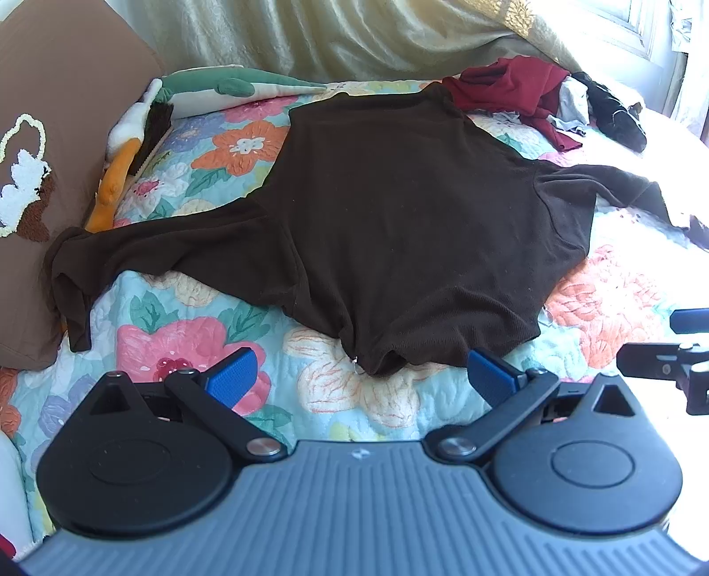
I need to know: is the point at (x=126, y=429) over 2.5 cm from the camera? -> yes
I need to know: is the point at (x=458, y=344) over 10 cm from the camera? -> yes
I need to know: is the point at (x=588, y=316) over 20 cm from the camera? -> yes
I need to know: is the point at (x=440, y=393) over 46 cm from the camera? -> no
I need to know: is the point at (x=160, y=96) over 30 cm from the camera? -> yes
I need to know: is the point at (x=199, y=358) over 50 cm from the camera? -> no
